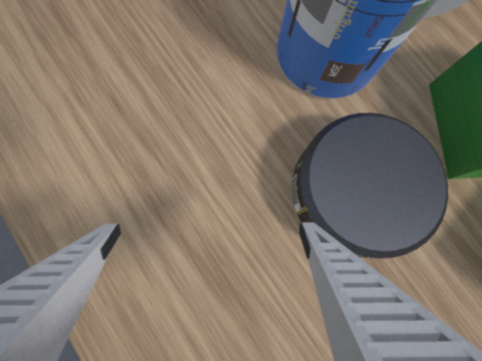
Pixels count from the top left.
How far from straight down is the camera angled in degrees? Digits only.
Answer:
13
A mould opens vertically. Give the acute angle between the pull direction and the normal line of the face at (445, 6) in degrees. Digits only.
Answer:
90
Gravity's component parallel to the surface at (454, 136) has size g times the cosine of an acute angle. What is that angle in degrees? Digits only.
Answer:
0
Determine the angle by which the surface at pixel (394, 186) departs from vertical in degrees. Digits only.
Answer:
90
